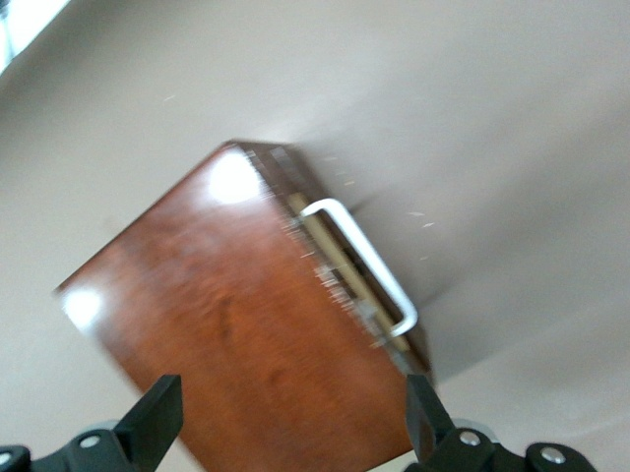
The surface at (x=164, y=206) and the surface at (x=188, y=65): which of them is farther from the lens?
A: the surface at (x=164, y=206)
B: the surface at (x=188, y=65)
B
How long would a straight line from the surface at (x=241, y=210) to the surface at (x=361, y=23) be?
A: 17.8 cm
B: 10.2 cm
C: 31.3 cm
D: 54.9 cm
C
Measured from the camera, is the surface at (x=361, y=23) farther than the surface at (x=203, y=255)?
A: No
B: Yes
B
The handle at (x=377, y=263) to the surface at (x=203, y=255), how far?
A: 9.4 cm
B: 5.2 cm
C: 2.8 cm
D: 17.2 cm
D
Compare the depth of the surface at (x=585, y=246) and the handle at (x=377, y=263). Which is farther?
A: the handle at (x=377, y=263)
B: the surface at (x=585, y=246)
B
what is distance of the surface at (x=178, y=228) to the camera
A: 16.9 cm
B: 36.2 cm
B
